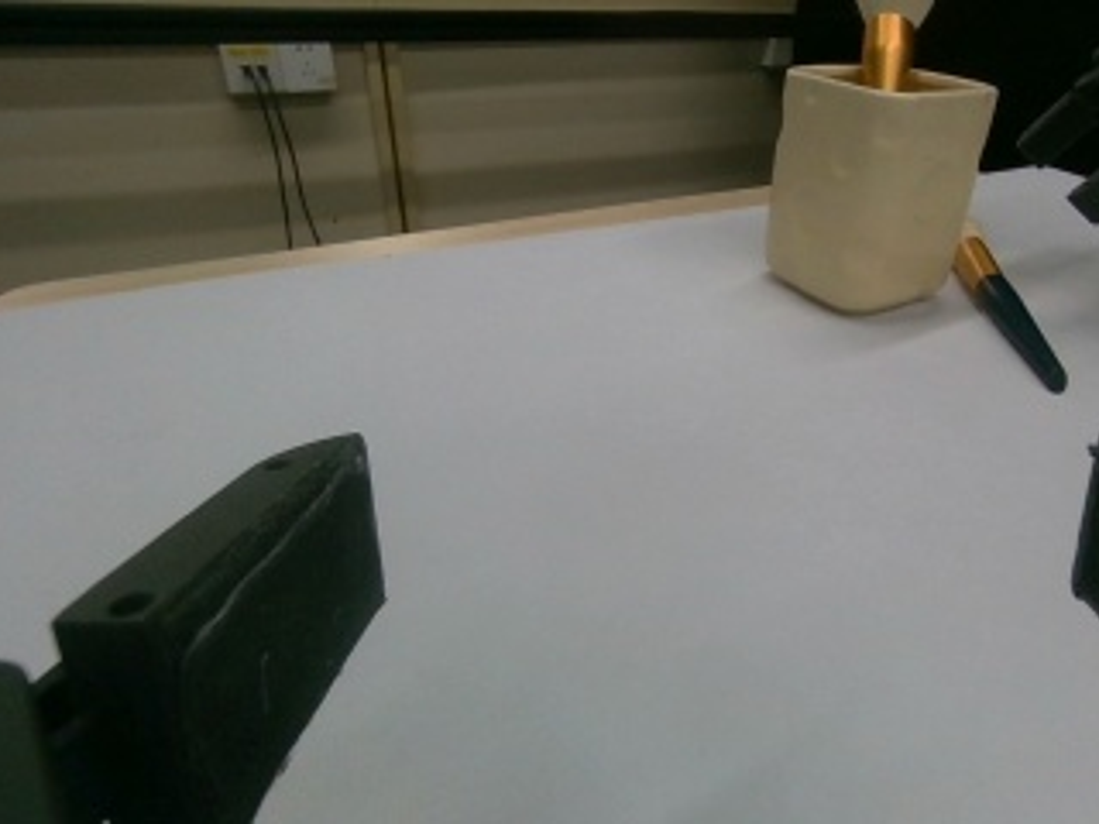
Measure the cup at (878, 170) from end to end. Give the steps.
Physical size ≈ 10.2 cm
Edges: (859, 310), (890, 93)
Size in the image = √((890 - 859)² + (310 - 93)²) = 219 px
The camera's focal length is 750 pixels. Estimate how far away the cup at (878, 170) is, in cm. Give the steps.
Depth = focal length · physical size / size in the image = 750 · 10.2 / 219 = 34.9 cm
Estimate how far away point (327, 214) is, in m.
1.412
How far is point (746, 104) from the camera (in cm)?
184.6
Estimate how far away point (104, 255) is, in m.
1.245
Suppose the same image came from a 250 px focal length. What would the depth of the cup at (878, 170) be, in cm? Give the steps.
Depth = focal length · physical size / size in the image = 250 · 10.2 / 219 = 11.6 cm
